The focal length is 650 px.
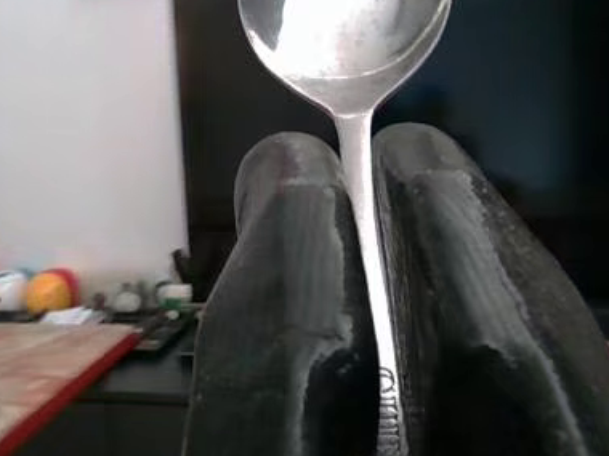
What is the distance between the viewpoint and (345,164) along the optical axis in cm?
10.5

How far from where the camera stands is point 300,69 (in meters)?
0.110

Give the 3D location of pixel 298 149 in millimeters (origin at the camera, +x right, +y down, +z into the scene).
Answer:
(-1, -11, 92)

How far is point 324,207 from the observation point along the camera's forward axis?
0.074 metres

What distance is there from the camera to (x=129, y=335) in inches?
33.60

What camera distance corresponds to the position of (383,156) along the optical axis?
94 mm

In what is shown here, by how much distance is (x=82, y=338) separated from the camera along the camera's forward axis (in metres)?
0.845

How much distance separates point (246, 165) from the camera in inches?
3.84

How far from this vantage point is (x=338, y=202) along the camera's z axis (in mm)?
77

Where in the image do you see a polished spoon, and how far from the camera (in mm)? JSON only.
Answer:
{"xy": [353, 4], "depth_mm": 108}
